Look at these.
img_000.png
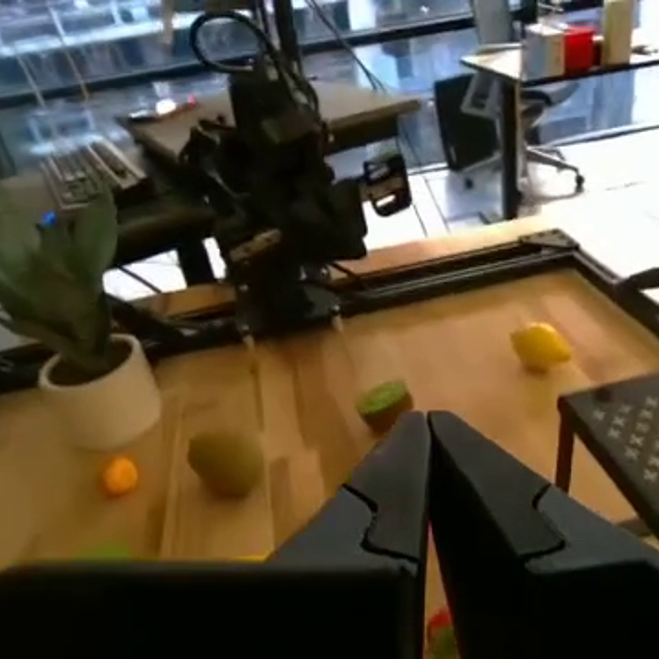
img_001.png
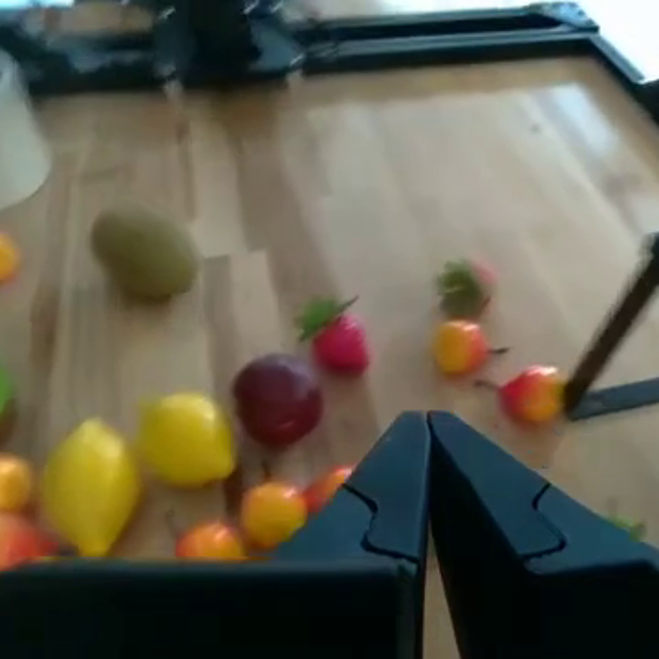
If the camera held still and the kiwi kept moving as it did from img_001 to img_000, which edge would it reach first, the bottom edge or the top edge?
the bottom edge
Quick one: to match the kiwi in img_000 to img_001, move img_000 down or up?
up
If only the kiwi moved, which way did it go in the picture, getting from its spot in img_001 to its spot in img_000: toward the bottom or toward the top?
toward the bottom
